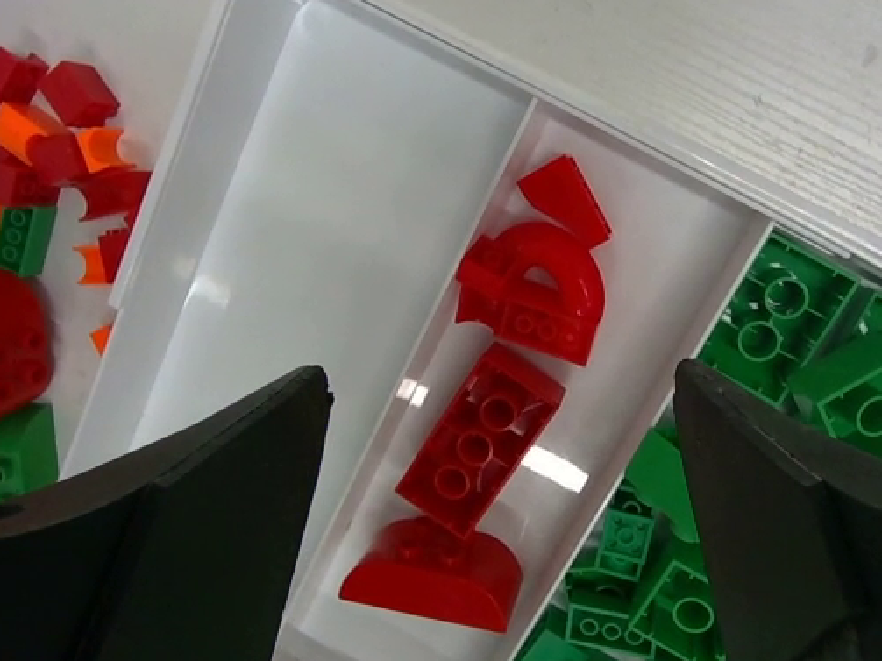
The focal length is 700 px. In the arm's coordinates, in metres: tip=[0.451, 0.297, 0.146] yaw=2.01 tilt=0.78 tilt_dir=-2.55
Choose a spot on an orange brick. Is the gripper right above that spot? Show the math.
Orange brick: at (16, 125)
Going straight down, the gripper lands at: (547, 321)
Gap right in the image ≈ -0.208 m
Gap up in the image ≈ 0.074 m
Image right, in the arm's axes = (cos(yaw), sin(yaw)) = (cos(2.01), sin(2.01)) = (-0.425, 0.905)
Image up, in the arm's axes = (-sin(yaw), cos(yaw)) = (-0.905, -0.425)
Move = gap right × image right + gap up × image up = -0.208 × (-0.425, 0.905) + 0.074 × (-0.905, -0.425) = (0.021, -0.220) m
New position = tip + move = (0.451, 0.297) + (0.021, -0.220) = (0.472, 0.077) m
Distance to move = √(0.021² + (-0.220)²) = 0.221 m
Lined up (within 0.02 m)? 0.221 ≥ 0.02, so no
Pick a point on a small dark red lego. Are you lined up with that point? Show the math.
Small dark red lego: at (418, 572)
Going straight down, the gripper lands at: (547, 321)
Gap right in the image ≈ -0.047 m
Gap up in the image ≈ -0.091 m
Image right, in the arm's axes = (cos(yaw), sin(yaw)) = (cos(2.01), sin(2.01)) = (-0.425, 0.905)
Image up, in the arm's axes = (-sin(yaw), cos(yaw)) = (-0.905, -0.425)
Move = gap right × image right + gap up × image up = -0.047 × (-0.425, 0.905) + (-0.091) × (-0.905, -0.425) = (0.102, -0.004) m
New position = tip + move = (0.451, 0.297) + (0.102, -0.004) = (0.553, 0.293) m
Distance to move = √(0.102² + (-0.004)²) = 0.102 m
Lined up (within 0.02 m)? 0.102 ≥ 0.02, so no
